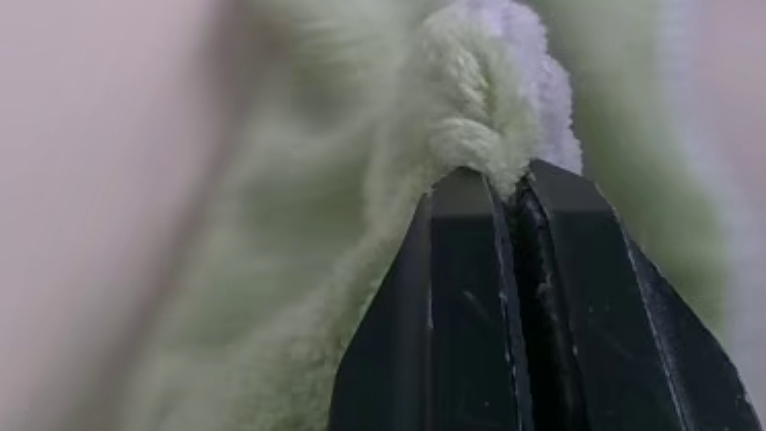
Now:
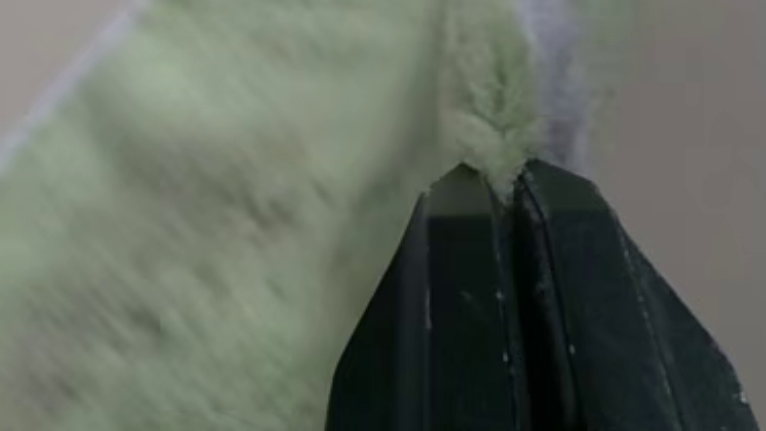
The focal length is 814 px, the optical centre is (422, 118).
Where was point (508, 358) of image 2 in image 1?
on the gripper
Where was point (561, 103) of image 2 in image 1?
moved
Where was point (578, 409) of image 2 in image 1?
on the gripper
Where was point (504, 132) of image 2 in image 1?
moved
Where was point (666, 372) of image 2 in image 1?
on the gripper
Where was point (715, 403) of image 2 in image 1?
on the gripper
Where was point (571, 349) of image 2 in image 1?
on the gripper
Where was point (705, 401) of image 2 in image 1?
on the gripper
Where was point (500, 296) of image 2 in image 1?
on the gripper
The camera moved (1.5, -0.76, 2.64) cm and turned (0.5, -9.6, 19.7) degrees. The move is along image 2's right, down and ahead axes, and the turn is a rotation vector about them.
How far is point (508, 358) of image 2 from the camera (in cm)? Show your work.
In image 1: it moves with the camera, so can't triangulate
Depth by eye ≈ 6.3 cm
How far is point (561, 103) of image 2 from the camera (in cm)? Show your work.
In image 1: it moved, so can't triangulate
Depth by eye ≈ 9.9 cm
